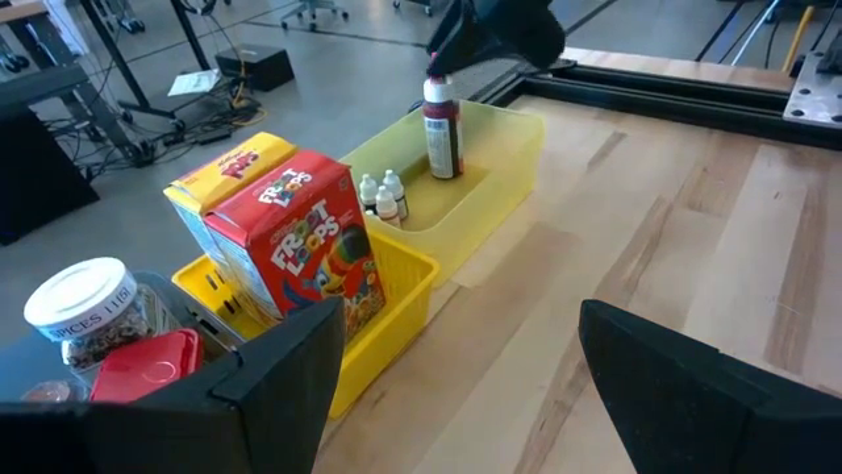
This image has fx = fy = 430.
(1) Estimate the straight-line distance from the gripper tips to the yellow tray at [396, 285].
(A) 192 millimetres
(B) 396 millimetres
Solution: (A) 192 millimetres
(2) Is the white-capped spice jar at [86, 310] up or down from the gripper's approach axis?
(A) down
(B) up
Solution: (A) down
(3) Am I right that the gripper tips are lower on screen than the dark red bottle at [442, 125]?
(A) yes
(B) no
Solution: (A) yes
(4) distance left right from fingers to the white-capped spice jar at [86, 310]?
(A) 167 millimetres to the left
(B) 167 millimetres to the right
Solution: (A) 167 millimetres to the left
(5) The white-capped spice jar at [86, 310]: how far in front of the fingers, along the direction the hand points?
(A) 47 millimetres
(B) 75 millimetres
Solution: (B) 75 millimetres
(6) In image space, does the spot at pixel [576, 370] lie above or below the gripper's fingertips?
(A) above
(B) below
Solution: (B) below
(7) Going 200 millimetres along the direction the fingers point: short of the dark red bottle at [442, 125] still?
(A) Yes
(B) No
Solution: (A) Yes
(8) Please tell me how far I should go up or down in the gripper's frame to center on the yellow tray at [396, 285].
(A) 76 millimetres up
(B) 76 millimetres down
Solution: (B) 76 millimetres down
